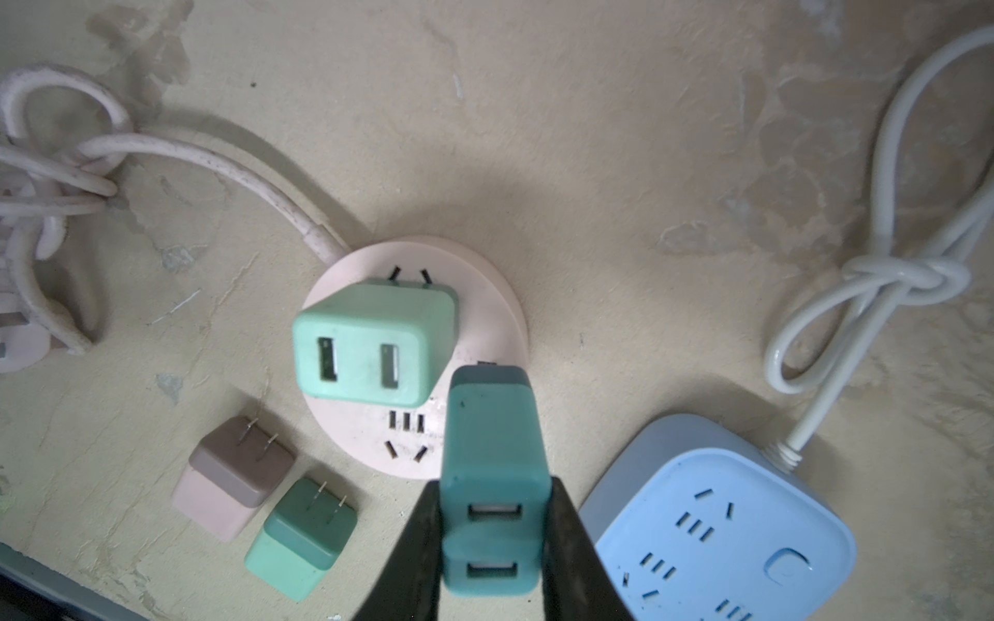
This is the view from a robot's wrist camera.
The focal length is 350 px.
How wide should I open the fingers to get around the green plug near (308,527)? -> Approximately 0.040 m.
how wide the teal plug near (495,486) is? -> Approximately 0.025 m.
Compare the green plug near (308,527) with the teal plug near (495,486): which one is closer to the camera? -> The teal plug.
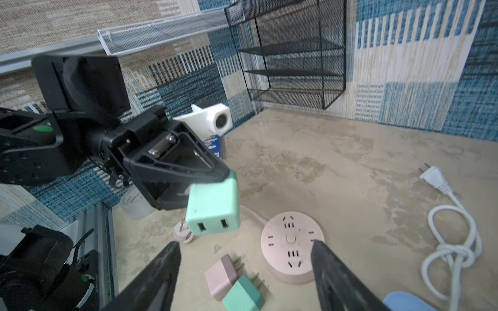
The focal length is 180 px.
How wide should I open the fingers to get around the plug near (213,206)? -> Approximately 0.041 m.
